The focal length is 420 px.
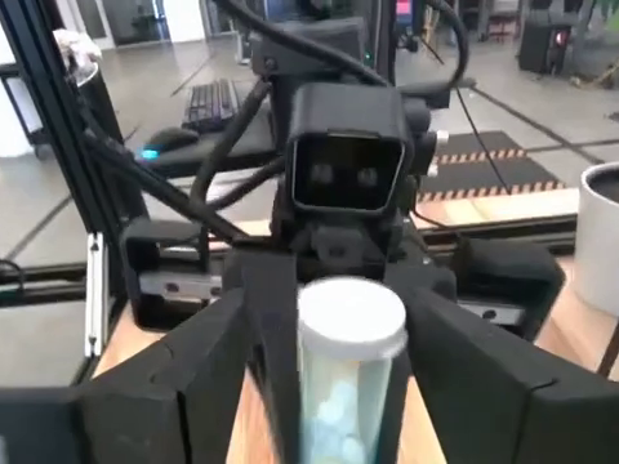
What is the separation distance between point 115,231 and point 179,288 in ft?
1.302

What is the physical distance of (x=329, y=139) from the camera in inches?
6.14

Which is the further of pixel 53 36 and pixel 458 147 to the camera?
pixel 458 147

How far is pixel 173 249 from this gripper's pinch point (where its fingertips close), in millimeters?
90

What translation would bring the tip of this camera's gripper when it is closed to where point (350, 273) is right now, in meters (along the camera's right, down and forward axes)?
(0.013, 0.000, 0.077)

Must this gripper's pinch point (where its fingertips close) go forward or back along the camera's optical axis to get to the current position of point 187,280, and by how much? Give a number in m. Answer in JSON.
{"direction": "forward", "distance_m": 0.074}

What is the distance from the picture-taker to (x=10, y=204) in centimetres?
278.0

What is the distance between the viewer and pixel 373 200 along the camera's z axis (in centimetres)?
18.2

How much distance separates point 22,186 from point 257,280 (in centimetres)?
359.4

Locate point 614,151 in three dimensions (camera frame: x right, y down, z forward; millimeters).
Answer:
(1944, -514, 2744)

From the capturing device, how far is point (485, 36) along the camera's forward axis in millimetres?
5556

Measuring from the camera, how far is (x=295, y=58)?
212 millimetres

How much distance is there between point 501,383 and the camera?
7.0 centimetres

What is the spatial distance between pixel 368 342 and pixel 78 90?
0.482 metres

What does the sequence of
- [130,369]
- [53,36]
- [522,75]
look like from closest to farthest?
1. [130,369]
2. [53,36]
3. [522,75]

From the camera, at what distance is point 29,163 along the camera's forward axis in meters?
3.450

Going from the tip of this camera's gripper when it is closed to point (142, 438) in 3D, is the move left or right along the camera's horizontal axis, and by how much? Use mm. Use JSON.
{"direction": "left", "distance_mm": 26}

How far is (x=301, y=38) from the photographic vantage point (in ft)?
0.658

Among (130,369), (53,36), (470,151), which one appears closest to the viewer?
(130,369)

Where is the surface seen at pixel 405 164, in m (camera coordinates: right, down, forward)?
(0.037, -0.026, 0.165)

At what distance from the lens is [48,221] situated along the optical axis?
2519 mm

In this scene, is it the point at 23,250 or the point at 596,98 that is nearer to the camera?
the point at 23,250

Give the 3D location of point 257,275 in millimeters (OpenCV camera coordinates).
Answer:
(-21, 17, 167)

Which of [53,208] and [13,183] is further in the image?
[13,183]

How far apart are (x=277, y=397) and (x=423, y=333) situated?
66 mm

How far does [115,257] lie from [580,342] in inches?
22.08

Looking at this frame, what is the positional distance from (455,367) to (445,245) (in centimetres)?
53.6
